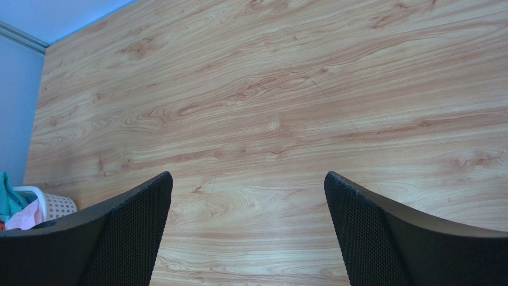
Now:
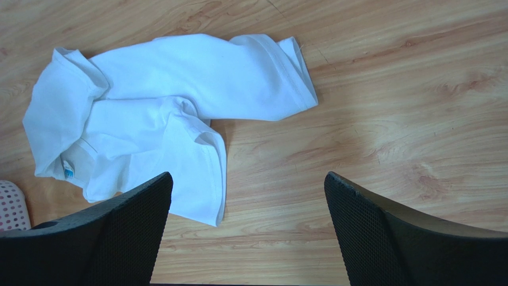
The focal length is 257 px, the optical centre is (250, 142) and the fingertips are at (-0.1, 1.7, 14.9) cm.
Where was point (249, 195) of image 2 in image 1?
[279, 236]
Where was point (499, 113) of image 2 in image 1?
[505, 188]
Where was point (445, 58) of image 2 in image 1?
[455, 138]
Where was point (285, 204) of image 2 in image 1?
[311, 249]
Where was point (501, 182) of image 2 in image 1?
out of view
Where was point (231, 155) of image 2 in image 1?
[268, 198]
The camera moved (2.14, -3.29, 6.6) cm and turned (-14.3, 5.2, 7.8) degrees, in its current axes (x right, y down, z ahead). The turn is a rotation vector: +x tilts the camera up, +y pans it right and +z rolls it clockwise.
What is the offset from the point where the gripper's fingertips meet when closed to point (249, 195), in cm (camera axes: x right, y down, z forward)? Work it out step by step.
Same point in image 1: (279, 236)
Lens distortion: small
Corrected for the turn = (279, 236) rotated by (14.3, -5.2, -7.8) degrees = (262, 165)
Shift in y = 165 − 195 = -30 px
Pixels from centre = 165 − 142 = 23 px
Depth = (focal length × move down − pixels from centre × move ahead) / shift = (257 × (-3.29) − 23 × 6.6) / (-30) = (-845.53 − 151.8) / (-30) = -997.33 / (-30) = 33.2 cm
Right of the camera = (x − centre x) × depth / focal length = (249 − 250) × 33.2 / 257 = -0.1 cm
Down from the camera = (y − centre y) × depth / focal length = (195 − 142) × 33.2 / 257 = 6.8 cm
From the fingertips = (right, down, depth) − fingertips = (-0.1, 6.8, 33.2) − (-0.1, 1.7, 14.9) = (0.0, 5.1, 18.3) cm
Between the fingers? no
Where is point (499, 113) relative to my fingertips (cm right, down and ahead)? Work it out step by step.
Same point in image 1: (505, 188)
Lens distortion: small
Corrected for the turn = (505, 188) rotated by (14.3, -5.2, -7.8) degrees = (463, 92)
Shift in x = 463 − 499 = -36 px
Pixels from centre = 463 − 250 = 213 px
Depth = (focal length × move right − pixels from centre × move ahead) / shift = (257 × 2.14 − 213 × 6.6) / (-36) = (549.98 − 1405.8) / (-36) = -855.82 / (-36) = 23.8 cm
Right of the camera ≈ 23.3 cm
Down from the camera ≈ -2.7 cm
From the fingertips = (right, down, depth) − fingertips = (23.3, -2.7, 23.8) − (-0.1, 1.7, 14.9) = (23.4, -4.4, 8.9) cm
Between the fingers? no
